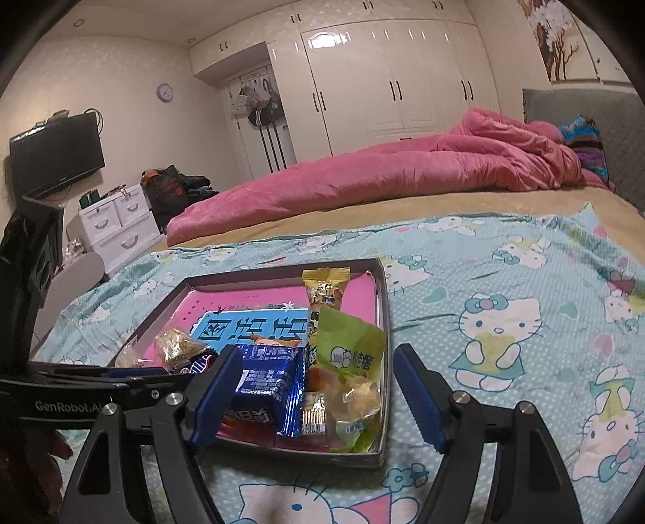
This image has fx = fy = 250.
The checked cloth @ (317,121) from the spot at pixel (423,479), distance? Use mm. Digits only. not in this picture
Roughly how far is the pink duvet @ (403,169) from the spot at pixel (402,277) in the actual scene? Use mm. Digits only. 431
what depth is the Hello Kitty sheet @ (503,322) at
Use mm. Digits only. 186
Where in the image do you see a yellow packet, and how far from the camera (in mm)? (324,285), 198 millimeters
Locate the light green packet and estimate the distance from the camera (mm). (351,346), 147 millimeters
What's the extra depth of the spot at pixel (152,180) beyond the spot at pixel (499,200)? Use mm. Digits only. 1075
